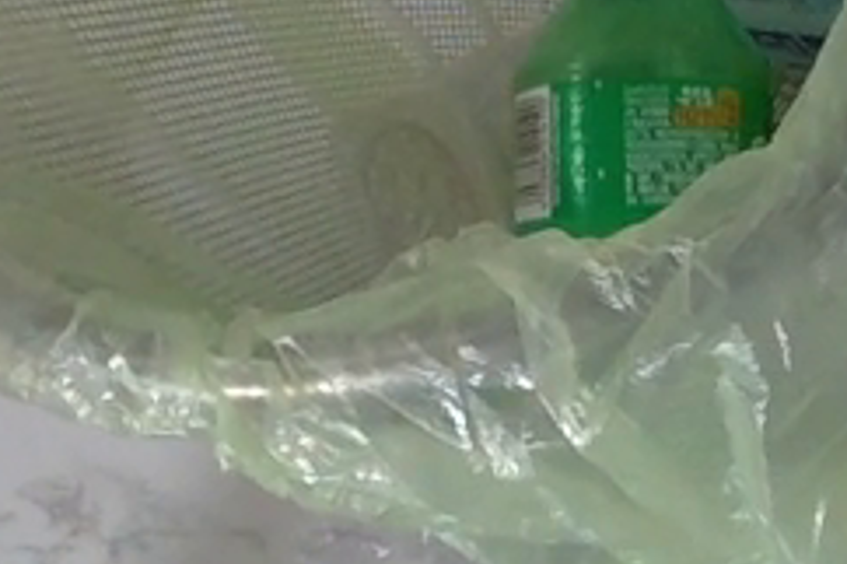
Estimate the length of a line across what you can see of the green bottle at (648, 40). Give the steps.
Physical span ≈ 4.9 cm
Edges: (537, 40), (754, 40)
Apparent span = 754 − 537 = 217 px
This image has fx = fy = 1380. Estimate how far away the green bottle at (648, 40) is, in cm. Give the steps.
Distance from the camera = focal length × physical span ÷ apparent span = 1380 × 4.9 ÷ 217 = 31.2 cm
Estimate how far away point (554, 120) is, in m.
0.317
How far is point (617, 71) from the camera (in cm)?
31.0
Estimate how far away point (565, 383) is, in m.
0.140
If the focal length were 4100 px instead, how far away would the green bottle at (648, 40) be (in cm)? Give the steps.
Distance from the camera = focal length × physical span ÷ apparent span = 4100 × 4.9 ÷ 217 = 92.6 cm
